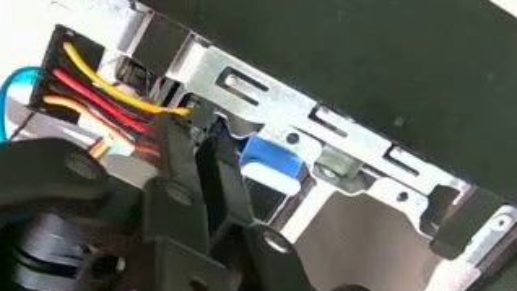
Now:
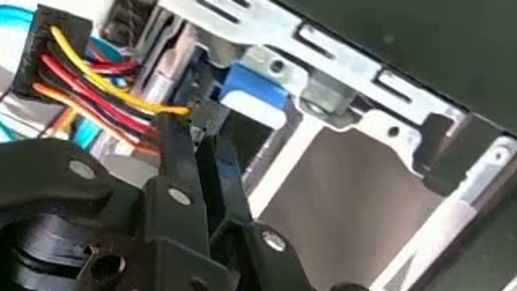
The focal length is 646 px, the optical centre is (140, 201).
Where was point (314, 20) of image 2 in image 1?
[329, 103]
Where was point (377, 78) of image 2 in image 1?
[388, 154]
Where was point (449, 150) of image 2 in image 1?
[455, 217]
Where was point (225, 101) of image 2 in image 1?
[243, 170]
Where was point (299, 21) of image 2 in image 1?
[315, 104]
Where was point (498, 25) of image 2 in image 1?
[502, 109]
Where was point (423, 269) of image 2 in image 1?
out of view
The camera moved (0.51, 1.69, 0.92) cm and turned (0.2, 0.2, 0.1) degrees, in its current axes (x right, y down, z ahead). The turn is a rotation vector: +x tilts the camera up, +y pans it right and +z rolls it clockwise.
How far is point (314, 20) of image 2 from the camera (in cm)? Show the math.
Same point in image 1: (329, 103)
Lens distortion: small
Without the rotation = (329, 103) rotated by (-0.2, -0.2, -0.1) degrees = (326, 105)
Parallax in y = 105 - 20 = 85 px
Pixels from centre = 105 - 201 = -96 px
Depth = (focal length * move down - pixels from centre * move ahead) / parallax = (646 * 1.69 - (-96) * 0.92) / 85 = (1091.74 - (-88.32)) / 85 = 1180.06 / 85 = 13.9 cm
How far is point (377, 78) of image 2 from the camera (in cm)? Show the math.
Same point in image 1: (388, 154)
Lens distortion: small
Without the rotation = (388, 154) rotated by (-0.2, -0.2, -0.1) degrees = (385, 156)
Parallax in y = 156 - 78 = 78 px
Pixels from centre = 156 - 201 = -45 px
Depth = (focal length * move down - pixels from centre * move ahead) / parallax = (646 * 1.69 - (-45) * 0.92) / 78 = (1091.74 - (-41.4)) / 78 = 1133.14 / 78 = 14.5 cm
